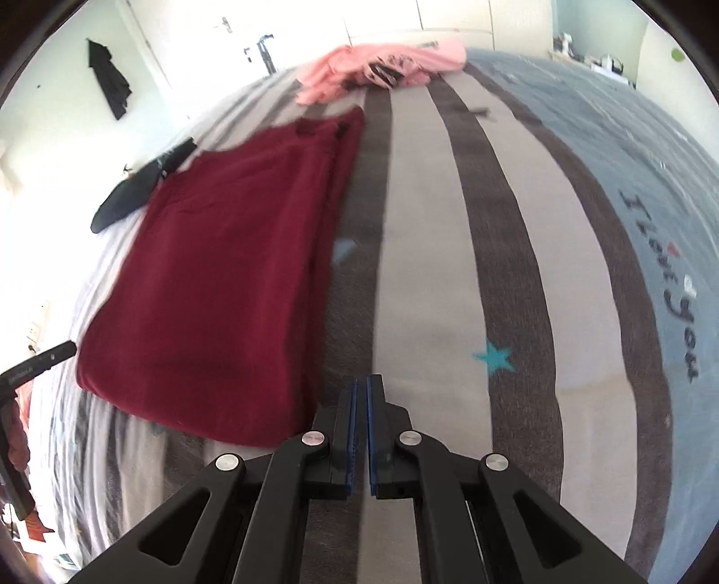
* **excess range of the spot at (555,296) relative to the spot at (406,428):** 2 inches.
